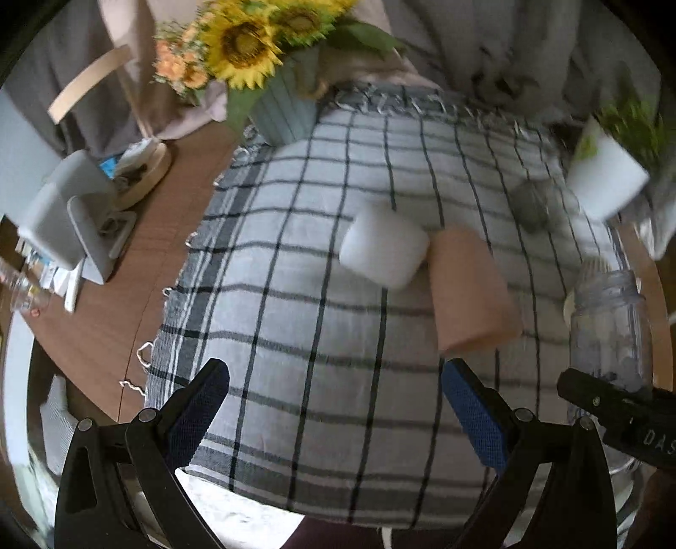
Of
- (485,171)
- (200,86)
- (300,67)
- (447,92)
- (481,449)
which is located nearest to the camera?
(481,449)

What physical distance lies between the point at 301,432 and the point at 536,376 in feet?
0.78

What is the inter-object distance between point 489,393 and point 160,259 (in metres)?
0.38

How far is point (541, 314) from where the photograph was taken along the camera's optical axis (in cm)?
22.1

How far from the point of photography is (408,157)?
13.40 inches

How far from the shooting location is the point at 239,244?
11.34 inches

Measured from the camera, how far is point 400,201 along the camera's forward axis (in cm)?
30.2

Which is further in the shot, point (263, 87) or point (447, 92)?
point (447, 92)

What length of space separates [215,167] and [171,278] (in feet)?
0.69

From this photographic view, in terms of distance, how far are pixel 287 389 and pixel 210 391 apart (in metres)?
0.14

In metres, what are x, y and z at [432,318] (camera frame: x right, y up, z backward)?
(0.090, -0.041, -0.233)

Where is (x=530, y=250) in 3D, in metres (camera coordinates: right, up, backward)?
(0.239, 0.033, -0.258)

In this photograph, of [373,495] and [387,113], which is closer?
[373,495]

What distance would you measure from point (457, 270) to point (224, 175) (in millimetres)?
352

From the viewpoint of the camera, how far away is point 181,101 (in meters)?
0.44

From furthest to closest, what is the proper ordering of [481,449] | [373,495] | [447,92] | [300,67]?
[447,92]
[300,67]
[373,495]
[481,449]

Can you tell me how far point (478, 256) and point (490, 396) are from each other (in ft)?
0.49

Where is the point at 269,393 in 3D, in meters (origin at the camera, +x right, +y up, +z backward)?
(-0.063, -0.108, -0.213)

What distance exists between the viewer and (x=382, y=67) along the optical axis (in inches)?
14.31

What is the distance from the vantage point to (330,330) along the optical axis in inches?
9.30

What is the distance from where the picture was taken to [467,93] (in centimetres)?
34.9

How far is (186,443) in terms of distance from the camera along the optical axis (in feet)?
0.20

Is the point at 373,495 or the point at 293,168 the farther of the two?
the point at 293,168
